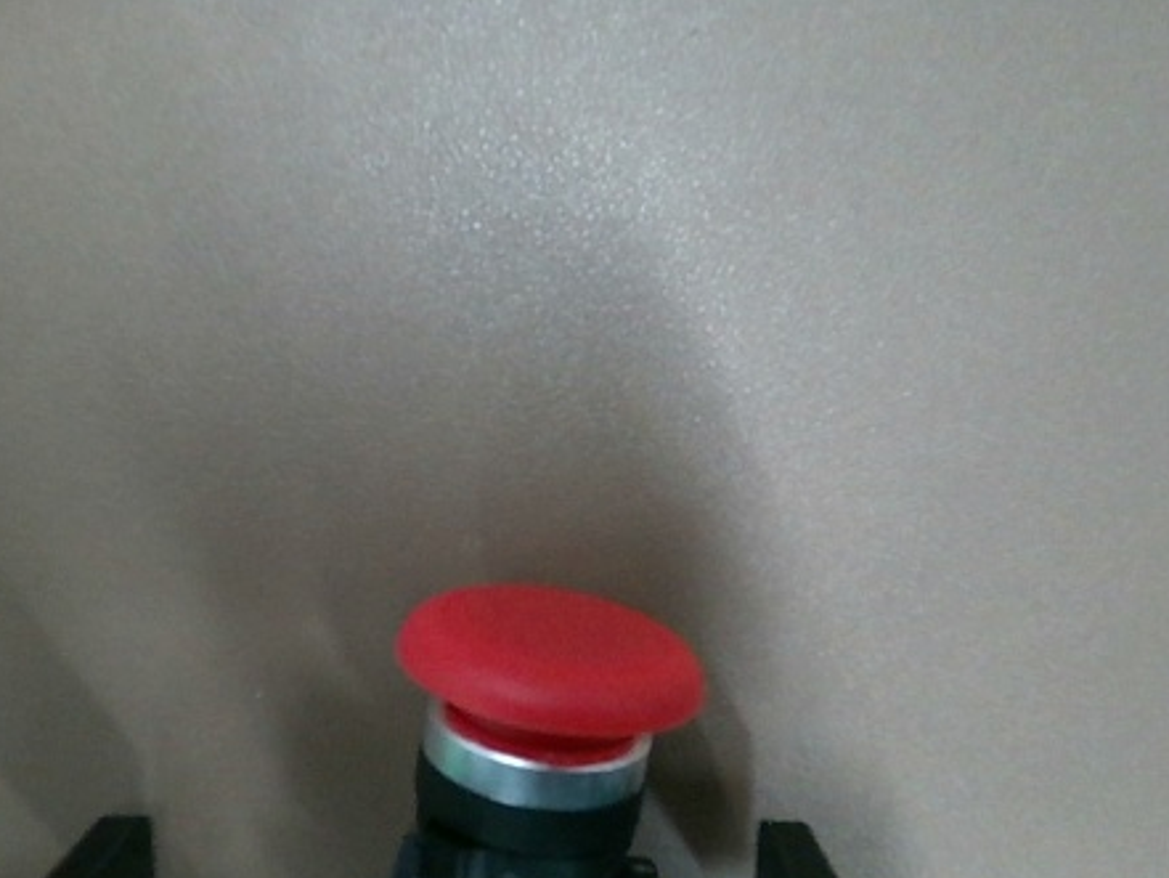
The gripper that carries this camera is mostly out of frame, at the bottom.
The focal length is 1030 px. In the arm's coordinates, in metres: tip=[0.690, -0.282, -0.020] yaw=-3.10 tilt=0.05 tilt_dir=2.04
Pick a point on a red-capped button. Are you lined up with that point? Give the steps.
Red-capped button: at (547, 677)
Where the gripper would land: (458, 843)
Gap right in the image: about 0.014 m
Gap up in the image: about 0.041 m
Image right, in the arm's axes = (cos(yaw), sin(yaw)) = (cos(-3.10), sin(-3.10)) = (-0.999, -0.042)
Image up, in the arm's axes = (-sin(yaw), cos(yaw)) = (0.042, -0.999)
Move = gap right * image right + gap up * image up = 0.014 * (-0.999, -0.042) + 0.041 * (0.042, -0.999) = (-0.012, -0.042) m
Goal = tip + move = (0.690, -0.282) + (-0.012, -0.042) = (0.678, -0.324) m
Distance to move = sqrt((-0.012)^2 + (-0.042)^2) = 0.044 m
Lined up (within 0.02 m)? 0.044 >= 0.02, so no
